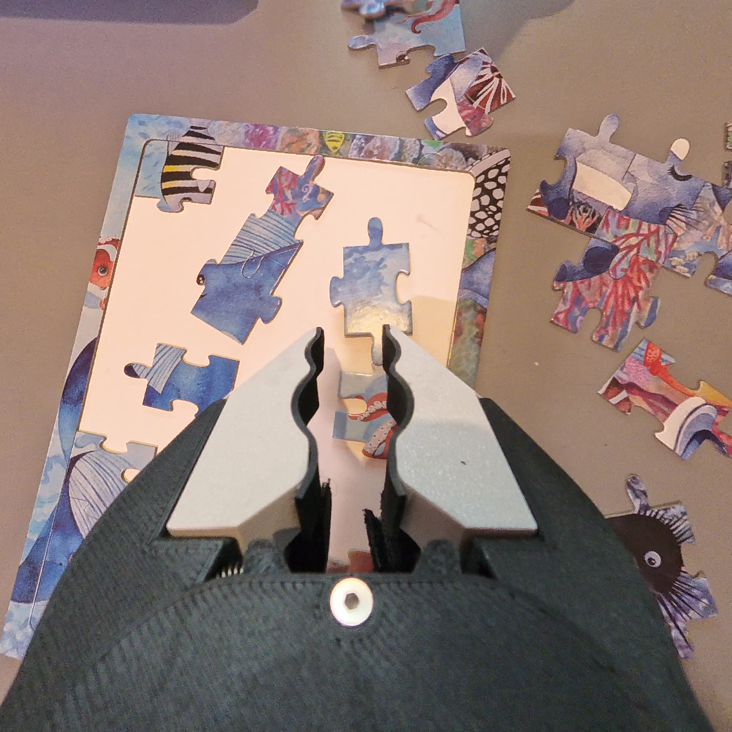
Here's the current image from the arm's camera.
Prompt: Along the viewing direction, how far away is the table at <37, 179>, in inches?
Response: Approximately 7.7 in

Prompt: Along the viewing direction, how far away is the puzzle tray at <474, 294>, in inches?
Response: Approximately 6.8 in

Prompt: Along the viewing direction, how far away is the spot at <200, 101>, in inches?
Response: Approximately 7.6 in

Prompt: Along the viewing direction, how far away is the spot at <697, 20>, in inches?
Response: Approximately 7.0 in

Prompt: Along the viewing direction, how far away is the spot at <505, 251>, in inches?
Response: Approximately 6.8 in

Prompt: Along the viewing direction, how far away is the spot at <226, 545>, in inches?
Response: Approximately 2.4 in

